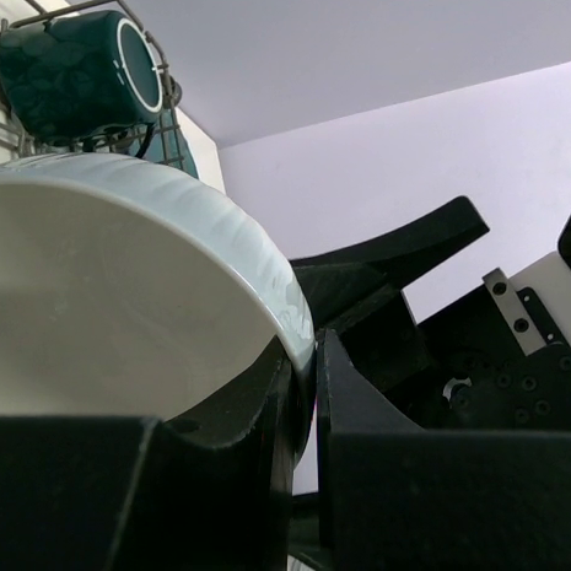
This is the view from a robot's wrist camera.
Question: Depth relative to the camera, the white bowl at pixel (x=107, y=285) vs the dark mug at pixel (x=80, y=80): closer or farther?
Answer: closer

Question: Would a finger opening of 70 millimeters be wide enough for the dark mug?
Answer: no

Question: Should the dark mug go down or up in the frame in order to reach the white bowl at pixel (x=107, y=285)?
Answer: down

